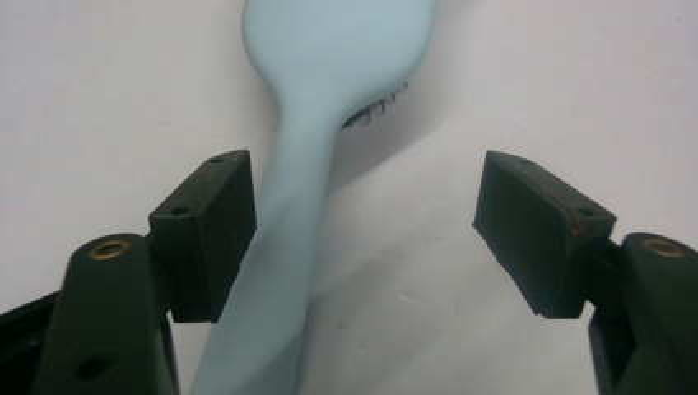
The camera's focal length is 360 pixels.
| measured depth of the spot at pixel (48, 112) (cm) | 16.0 |
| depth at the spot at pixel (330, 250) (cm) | 13.9 |
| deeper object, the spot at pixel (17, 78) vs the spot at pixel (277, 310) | spot at pixel (17, 78) |
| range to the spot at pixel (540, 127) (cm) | 15.5 |
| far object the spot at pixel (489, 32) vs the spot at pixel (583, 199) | spot at pixel (489, 32) |
